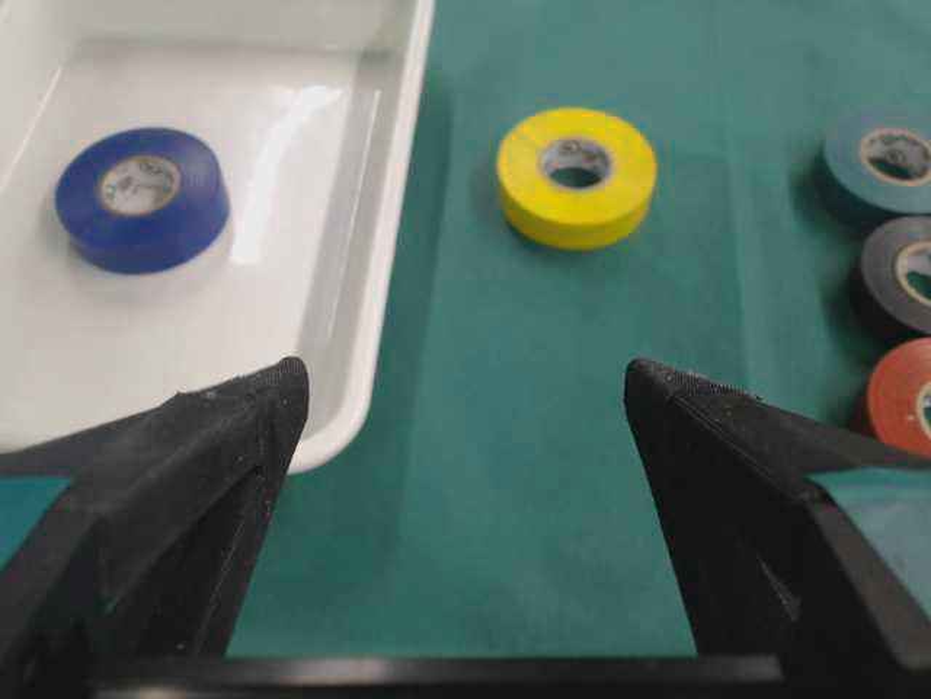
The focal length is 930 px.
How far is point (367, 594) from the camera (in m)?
0.34
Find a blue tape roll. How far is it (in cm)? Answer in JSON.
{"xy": [140, 200], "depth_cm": 43.7}
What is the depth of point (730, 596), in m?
0.13
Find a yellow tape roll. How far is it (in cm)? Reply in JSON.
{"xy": [576, 168], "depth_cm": 45.4}
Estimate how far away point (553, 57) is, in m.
0.51
